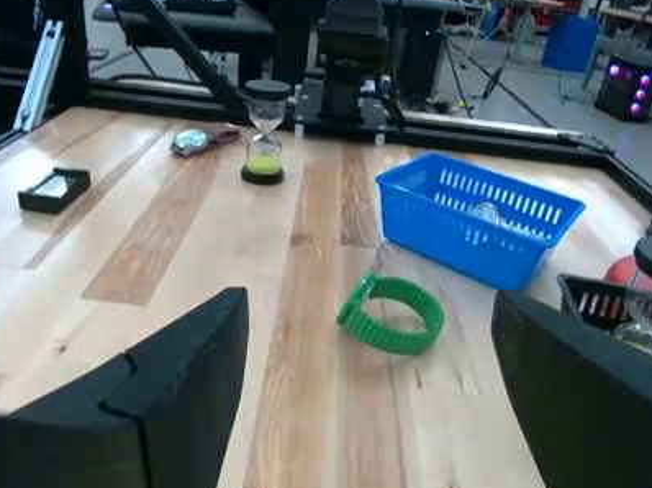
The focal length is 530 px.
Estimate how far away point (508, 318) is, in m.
0.099
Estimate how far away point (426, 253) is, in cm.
45.9
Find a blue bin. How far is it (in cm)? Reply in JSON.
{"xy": [529, 218], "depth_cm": 49.2}
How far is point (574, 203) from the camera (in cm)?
46.6
